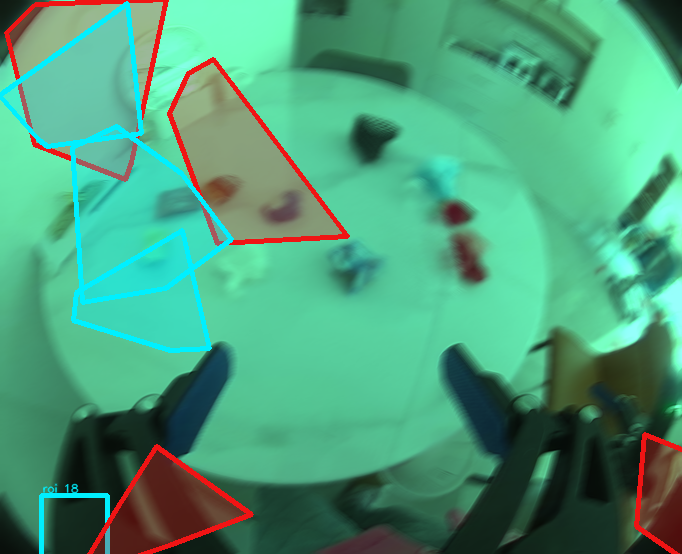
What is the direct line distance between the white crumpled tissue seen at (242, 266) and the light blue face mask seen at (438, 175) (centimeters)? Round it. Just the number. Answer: 36
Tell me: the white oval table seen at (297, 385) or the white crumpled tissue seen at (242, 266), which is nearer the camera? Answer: white oval table
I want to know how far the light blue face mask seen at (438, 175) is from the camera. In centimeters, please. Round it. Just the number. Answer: 42
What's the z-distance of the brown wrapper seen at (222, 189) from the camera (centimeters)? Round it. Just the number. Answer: 39
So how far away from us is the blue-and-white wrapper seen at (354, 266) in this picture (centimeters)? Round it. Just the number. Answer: 32
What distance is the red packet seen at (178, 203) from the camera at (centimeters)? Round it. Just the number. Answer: 36
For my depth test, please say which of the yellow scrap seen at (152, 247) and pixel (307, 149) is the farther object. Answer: pixel (307, 149)
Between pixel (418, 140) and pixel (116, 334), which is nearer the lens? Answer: pixel (116, 334)
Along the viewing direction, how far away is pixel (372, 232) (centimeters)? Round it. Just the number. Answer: 40
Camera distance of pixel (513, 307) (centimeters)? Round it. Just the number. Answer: 37
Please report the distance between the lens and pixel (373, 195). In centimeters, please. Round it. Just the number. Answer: 45
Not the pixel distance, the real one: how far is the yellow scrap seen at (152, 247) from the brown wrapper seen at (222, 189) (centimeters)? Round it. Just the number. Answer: 15
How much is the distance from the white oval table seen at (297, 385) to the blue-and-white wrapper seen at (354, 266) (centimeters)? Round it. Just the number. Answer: 16
